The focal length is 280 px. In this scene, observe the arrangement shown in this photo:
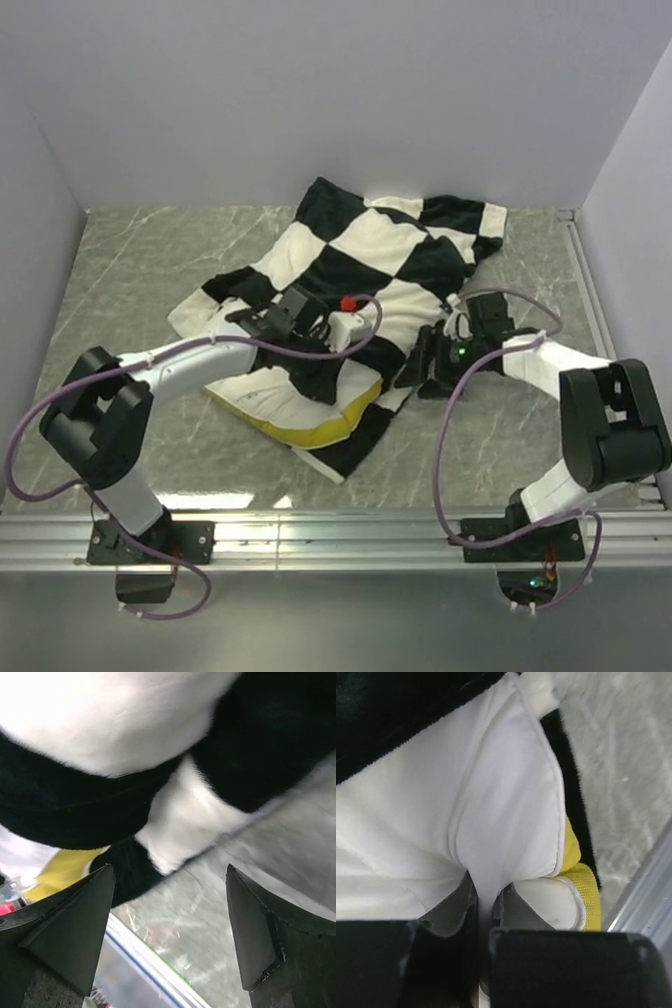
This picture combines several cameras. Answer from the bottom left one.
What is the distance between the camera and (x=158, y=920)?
11.14 inches

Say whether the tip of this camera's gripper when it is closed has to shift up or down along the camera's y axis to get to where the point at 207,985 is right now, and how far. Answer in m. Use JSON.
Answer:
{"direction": "down", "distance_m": 0.125}

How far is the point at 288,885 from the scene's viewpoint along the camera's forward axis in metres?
0.143

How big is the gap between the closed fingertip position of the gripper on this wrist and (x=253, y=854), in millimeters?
48

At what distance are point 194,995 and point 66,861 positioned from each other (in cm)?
21.1

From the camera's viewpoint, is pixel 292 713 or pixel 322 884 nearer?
pixel 292 713

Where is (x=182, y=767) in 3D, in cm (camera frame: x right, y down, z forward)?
(0.7, -3.5, 13.3)

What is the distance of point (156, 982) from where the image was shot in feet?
1.226

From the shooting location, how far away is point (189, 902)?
0.224m

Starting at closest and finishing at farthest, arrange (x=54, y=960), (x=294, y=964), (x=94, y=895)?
(x=294, y=964) < (x=54, y=960) < (x=94, y=895)

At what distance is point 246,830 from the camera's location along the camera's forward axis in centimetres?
14.7

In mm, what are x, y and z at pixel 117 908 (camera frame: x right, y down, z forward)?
(-65, 88, 358)

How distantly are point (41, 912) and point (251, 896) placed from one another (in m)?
0.070

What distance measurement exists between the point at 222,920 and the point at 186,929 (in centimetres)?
5.8

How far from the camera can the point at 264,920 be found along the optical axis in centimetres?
7.9

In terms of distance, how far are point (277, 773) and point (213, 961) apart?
0.186 m

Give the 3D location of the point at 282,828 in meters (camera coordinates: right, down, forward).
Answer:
(0.055, -0.006, 0.130)

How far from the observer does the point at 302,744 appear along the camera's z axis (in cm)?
9.5

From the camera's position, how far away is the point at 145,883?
24.2cm

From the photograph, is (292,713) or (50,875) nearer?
(292,713)

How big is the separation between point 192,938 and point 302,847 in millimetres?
151

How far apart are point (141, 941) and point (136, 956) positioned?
51 millimetres

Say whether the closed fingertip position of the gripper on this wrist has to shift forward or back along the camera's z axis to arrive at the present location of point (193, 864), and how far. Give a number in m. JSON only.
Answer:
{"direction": "forward", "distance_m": 0.046}

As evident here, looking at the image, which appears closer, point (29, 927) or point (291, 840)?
point (29, 927)

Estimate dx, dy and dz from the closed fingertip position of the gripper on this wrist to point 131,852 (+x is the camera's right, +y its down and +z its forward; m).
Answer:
(-0.029, -0.008, 0.070)

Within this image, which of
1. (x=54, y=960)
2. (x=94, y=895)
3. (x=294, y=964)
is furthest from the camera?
(x=94, y=895)

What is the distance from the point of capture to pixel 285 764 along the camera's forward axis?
0.342 feet
